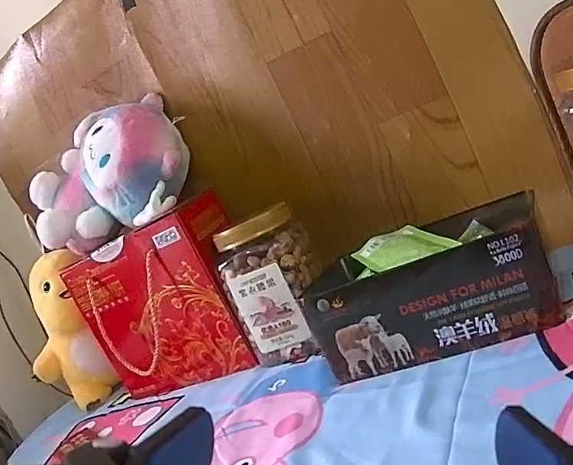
the surface at column 418, row 439 camera distance (millimeters) ... 337
the surface at column 384, row 410 camera depth (millimeters) ... 392
range to the surface at column 239, row 334 (millimeters) ... 616
the surface at column 222, row 356 z distance from camera (millimeters) ... 631
farther one between the surface at column 223, row 253 and the surface at column 53, row 437 ... surface at column 53, row 437
the surface at column 87, row 225 z distance from camera (millimeters) ... 647
the surface at column 53, row 437 → the surface at column 239, row 334 length (millimeters) ... 327
